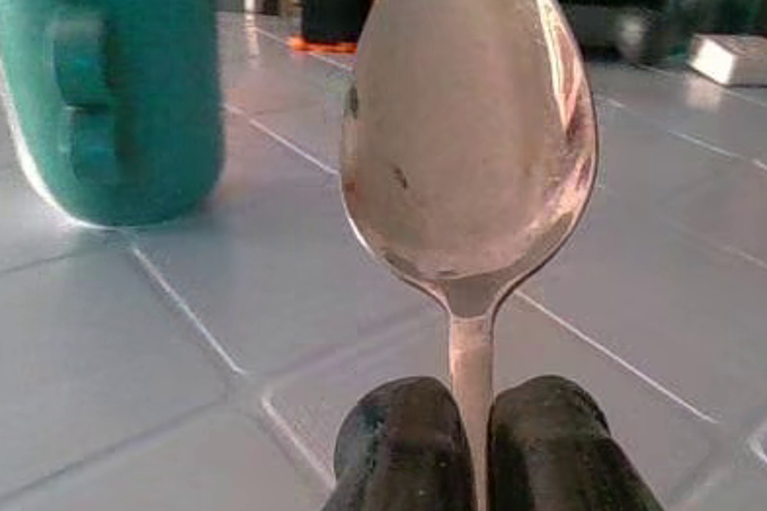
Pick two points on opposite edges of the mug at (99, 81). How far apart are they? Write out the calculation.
Physical span ≈ 6.9 cm
Endpoints: (4, 86), (217, 75)
Span in the image = √((217 - 4)² + (86 - 75)²) = 213 px
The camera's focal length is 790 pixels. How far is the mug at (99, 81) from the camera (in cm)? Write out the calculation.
Distance from the camera = focal length · physical span / span in the image = 790 · 6.9 / 213 = 25.6 cm
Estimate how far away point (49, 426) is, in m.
0.200
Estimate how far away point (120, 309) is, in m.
0.249
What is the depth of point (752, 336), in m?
0.266
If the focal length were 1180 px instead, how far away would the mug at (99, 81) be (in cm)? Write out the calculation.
Distance from the camera = focal length · physical span / span in the image = 1180 · 6.9 / 213 = 38.2 cm
